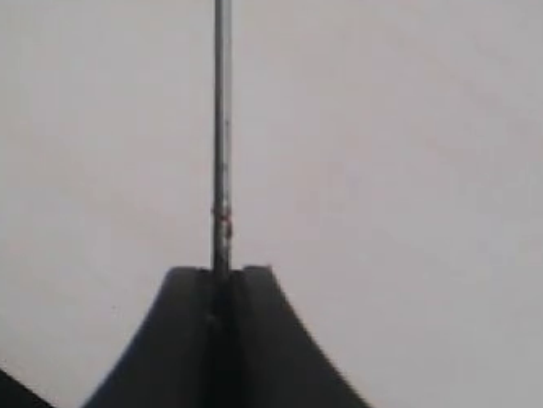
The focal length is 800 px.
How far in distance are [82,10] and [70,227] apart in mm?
78

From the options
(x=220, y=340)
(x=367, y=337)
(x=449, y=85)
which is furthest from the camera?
(x=367, y=337)

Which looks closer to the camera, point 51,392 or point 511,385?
point 511,385

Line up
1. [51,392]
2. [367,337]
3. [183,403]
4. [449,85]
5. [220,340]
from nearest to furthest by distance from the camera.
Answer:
[183,403] → [220,340] → [449,85] → [367,337] → [51,392]

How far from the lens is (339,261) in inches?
10.87

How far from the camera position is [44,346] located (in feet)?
0.986

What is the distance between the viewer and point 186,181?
0.916 ft

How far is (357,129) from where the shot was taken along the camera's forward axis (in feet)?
0.873

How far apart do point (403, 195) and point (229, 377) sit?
166 mm

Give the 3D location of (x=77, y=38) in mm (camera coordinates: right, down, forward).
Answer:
(-68, -58, 275)

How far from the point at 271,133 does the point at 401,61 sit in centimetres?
4.9

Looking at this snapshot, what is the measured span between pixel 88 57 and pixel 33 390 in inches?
4.95

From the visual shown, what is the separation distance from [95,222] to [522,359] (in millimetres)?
149

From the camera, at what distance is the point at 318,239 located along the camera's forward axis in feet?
0.904

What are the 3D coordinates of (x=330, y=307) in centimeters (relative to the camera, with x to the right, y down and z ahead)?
(1.9, 3.4, 28.0)

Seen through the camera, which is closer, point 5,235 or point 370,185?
point 370,185

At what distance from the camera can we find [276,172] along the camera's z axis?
273mm

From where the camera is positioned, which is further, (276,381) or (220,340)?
(220,340)

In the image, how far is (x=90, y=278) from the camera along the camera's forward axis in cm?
29.2

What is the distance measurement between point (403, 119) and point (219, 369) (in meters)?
0.166

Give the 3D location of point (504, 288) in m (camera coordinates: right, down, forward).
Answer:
(0.074, 0.026, 0.269)

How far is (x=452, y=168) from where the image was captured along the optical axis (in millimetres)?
264

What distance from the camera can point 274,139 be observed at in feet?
0.890
